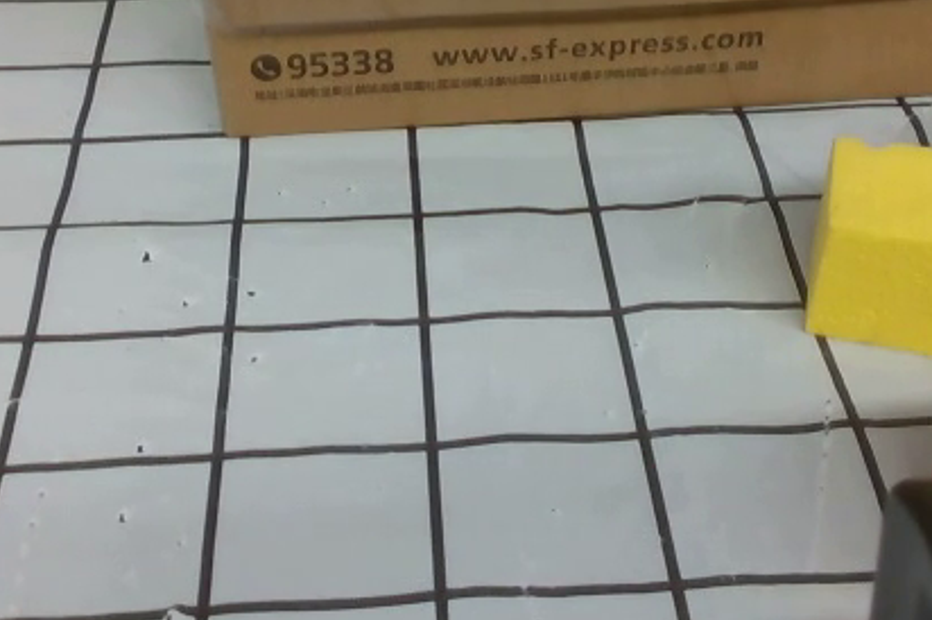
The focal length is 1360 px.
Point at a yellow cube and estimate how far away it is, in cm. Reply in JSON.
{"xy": [901, 236], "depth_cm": 32.6}
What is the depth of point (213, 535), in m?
0.305
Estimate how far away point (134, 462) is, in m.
0.320
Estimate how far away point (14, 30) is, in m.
0.463
